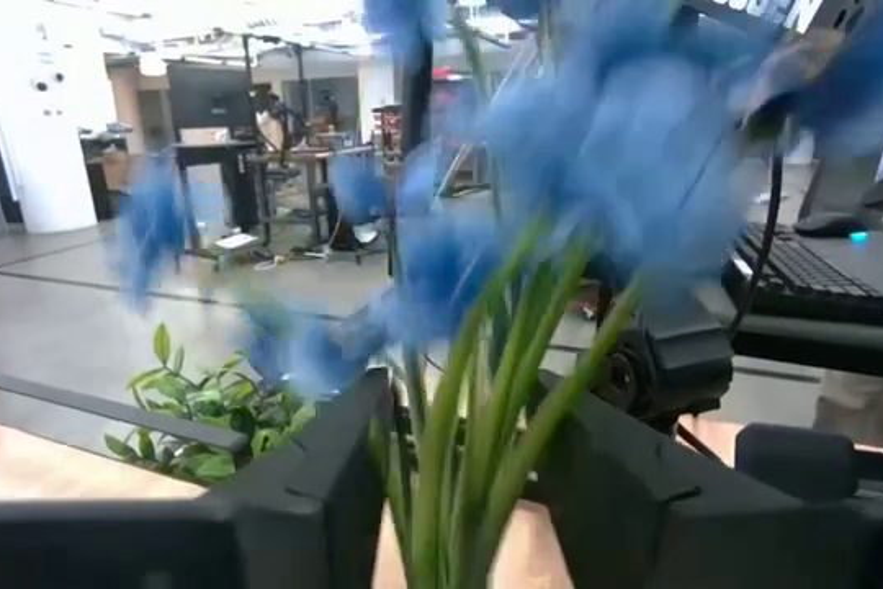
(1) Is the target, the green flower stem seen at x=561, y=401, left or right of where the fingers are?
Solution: right
